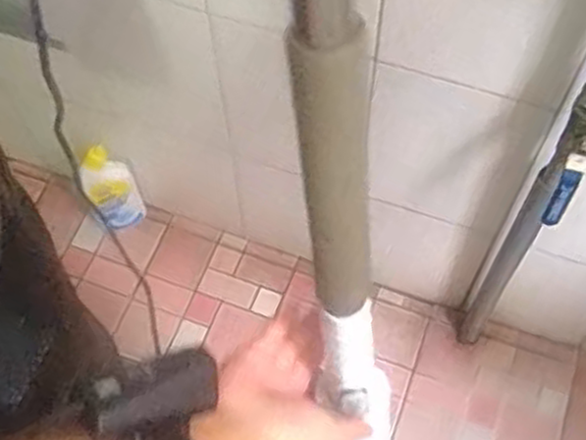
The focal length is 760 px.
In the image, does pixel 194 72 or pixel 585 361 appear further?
pixel 585 361

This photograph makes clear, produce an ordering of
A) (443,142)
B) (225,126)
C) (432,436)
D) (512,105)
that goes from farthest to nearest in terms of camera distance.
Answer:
(432,436), (225,126), (443,142), (512,105)

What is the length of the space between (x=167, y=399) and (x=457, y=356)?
1.089m

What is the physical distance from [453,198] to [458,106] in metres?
0.182

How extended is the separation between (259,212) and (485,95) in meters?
0.558

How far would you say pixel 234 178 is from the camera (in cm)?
126.7

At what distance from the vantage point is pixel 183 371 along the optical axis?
38.3 cm

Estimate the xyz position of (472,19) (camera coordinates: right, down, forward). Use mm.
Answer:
(179, -200, 763)

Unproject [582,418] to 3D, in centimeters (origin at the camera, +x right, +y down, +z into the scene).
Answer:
(50.2, 34.4, 132.8)

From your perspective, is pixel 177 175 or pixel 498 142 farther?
pixel 177 175

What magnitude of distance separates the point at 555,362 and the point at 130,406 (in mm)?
1152

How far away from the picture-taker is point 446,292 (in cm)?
139.2

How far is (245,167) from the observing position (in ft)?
3.993

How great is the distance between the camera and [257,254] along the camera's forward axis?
58.13 inches

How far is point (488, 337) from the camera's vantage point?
1.396 metres

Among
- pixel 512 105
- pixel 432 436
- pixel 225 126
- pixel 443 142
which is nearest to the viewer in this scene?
pixel 512 105

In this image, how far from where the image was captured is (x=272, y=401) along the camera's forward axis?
1.547 feet

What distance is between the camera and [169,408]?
0.377m

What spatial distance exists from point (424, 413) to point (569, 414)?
252mm

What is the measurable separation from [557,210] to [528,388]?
661 millimetres

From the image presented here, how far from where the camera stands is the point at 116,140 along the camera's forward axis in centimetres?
131.8

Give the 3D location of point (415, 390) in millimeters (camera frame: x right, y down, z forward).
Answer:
(218, 303, 1363)

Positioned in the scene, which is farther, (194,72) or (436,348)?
(436,348)
